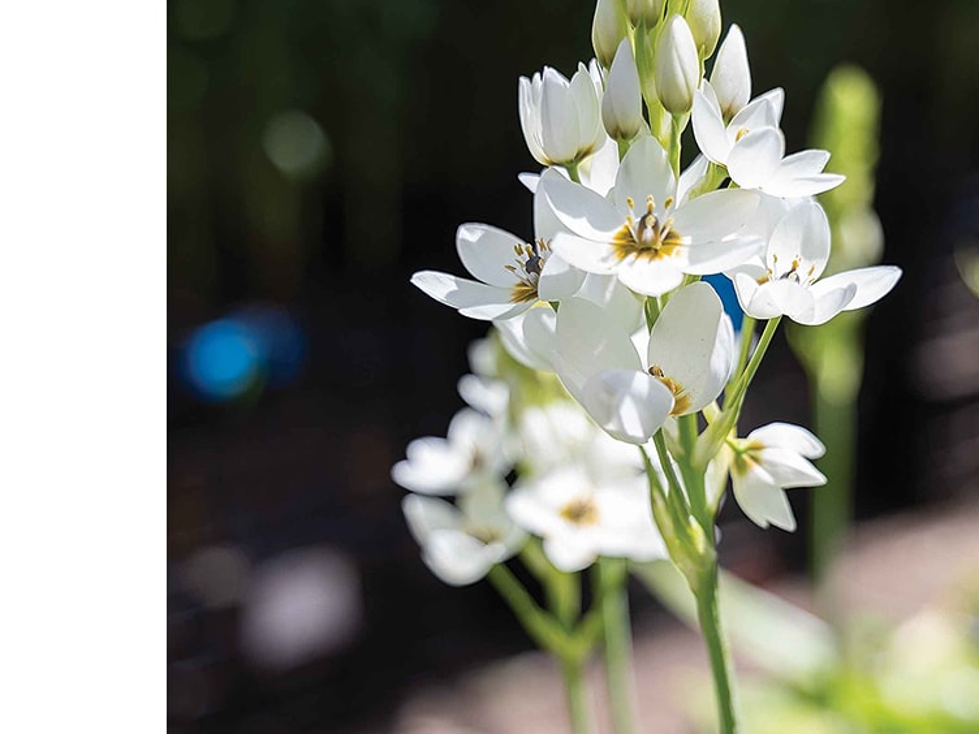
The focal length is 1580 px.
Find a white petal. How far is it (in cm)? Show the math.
Position in the image: (693, 344)
Edges: (689, 285), (698, 410)
Size in pixels = √((698 − 689)² + (410 − 285)²) = 125 px
Real size ≈ 2.2 cm
Distance = focal length × real size ÷ size in pixels = 1580 × 2.2 ÷ 125 = 27.8 cm
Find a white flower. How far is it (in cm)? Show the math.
Position in the image: (648, 224)
Edges: (537, 197), (758, 242)
Size in pixels = √((758 − 537)² + (242 − 197)²) = 226 px
Real size ≈ 3.9 cm
Distance = focal length × real size ÷ size in pixels = 1580 × 3.9 ÷ 226 = 27.3 cm
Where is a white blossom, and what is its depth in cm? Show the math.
Position in the image: (803, 272)
Edges: (734, 273), (898, 279)
Size in pixels = √((898 − 734)² + (279 − 273)²) = 164 px
Real size ≈ 3.0 cm
Distance = focal length × real size ÷ size in pixels = 1580 × 3.0 ÷ 164 = 28.9 cm
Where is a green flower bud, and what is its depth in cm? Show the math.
Position in the image: (622, 98)
Edges: (621, 139), (624, 37)
Size in pixels = √((624 − 621)² + (139 − 37)²) = 102 px
Real size ≈ 1.8 cm
Distance = focal length × real size ÷ size in pixels = 1580 × 1.8 ÷ 102 = 27.9 cm
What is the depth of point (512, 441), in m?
0.402
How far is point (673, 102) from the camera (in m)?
0.279
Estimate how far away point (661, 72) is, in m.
0.279
